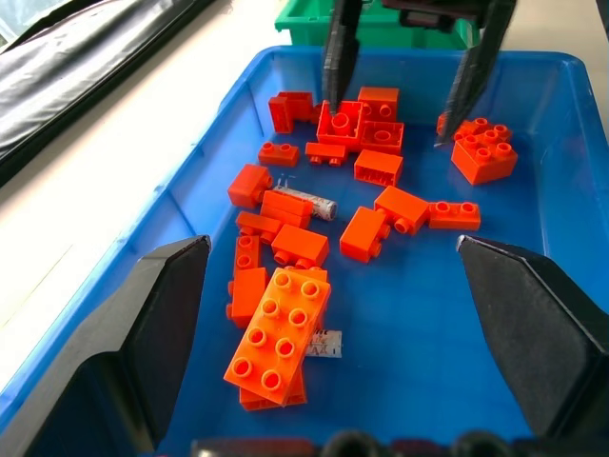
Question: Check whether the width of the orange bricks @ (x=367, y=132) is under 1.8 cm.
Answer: No

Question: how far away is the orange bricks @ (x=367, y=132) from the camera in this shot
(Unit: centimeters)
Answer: Roughly 27 cm.

